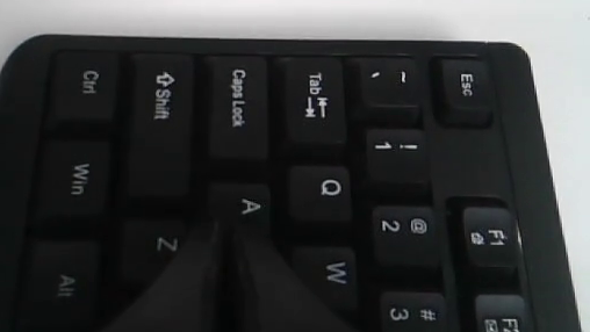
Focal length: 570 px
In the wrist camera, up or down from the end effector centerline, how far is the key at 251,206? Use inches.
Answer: up 0.4 inches
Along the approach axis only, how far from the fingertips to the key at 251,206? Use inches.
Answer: 0.6 inches
